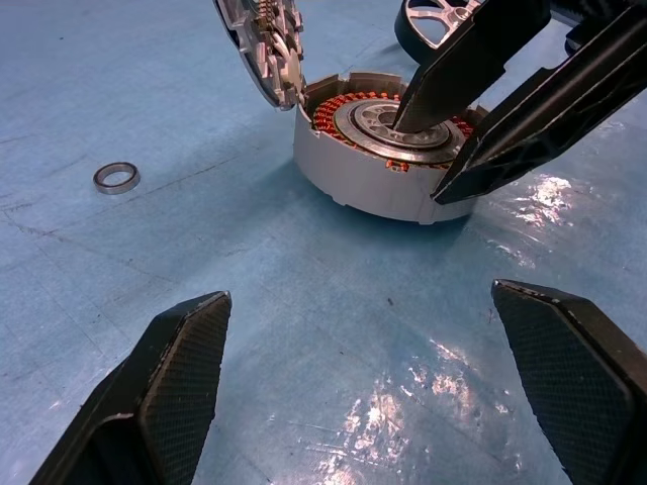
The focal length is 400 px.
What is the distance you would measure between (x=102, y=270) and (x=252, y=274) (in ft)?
0.190

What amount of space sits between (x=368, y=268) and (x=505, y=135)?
69 millimetres

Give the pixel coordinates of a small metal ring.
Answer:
(115, 178)

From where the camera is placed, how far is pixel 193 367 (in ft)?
0.260

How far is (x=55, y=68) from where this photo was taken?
254 mm

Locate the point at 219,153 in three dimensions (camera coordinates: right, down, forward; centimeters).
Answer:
(-5.4, -4.7, 20.3)

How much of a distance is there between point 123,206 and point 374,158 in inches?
4.42

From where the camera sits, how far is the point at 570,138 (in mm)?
111

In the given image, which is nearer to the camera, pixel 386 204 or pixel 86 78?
pixel 386 204

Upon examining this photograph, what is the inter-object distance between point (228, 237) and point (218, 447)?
0.082m

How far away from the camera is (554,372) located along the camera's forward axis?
78mm

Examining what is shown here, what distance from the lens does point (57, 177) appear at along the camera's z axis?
0.616 feet

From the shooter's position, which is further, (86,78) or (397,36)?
(397,36)

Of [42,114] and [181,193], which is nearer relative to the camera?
[181,193]

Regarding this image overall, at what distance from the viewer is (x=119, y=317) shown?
139mm

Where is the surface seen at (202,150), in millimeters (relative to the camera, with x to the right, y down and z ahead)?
(-63, -49, 204)

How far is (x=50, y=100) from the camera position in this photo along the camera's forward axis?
0.230 meters

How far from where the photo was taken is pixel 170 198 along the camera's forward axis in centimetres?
18.1
